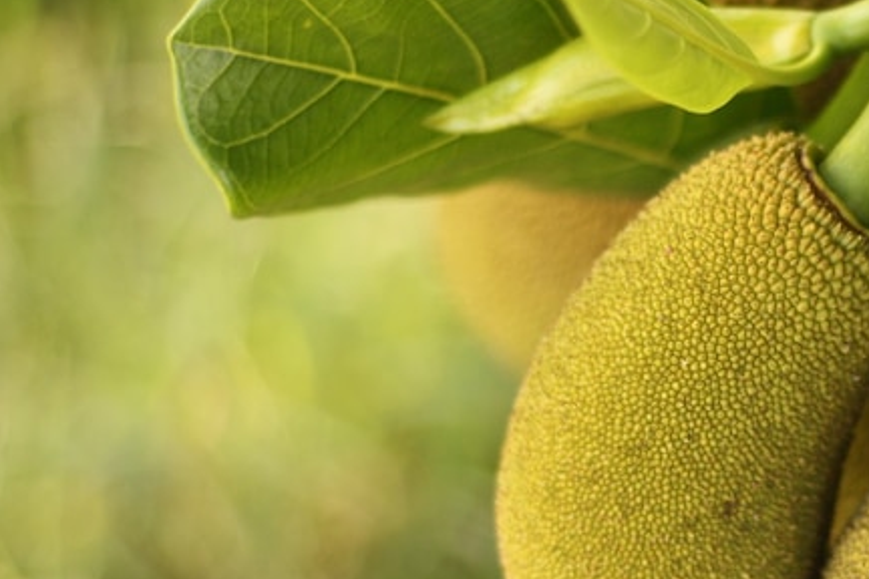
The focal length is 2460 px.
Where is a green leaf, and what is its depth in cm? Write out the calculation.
Pixel: (393, 63)
Edge pixels: (169, 45), (773, 111)
Size in pixels = √((773 - 169)² + (111 - 45)²) = 608 px
True size ≈ 19.6 cm
Depth = focal length · true size / size in pixels = 2460 · 19.6 / 608 = 79.3 cm
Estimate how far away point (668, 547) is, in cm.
78.0
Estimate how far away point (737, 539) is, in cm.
78.7
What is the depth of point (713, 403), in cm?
76.2
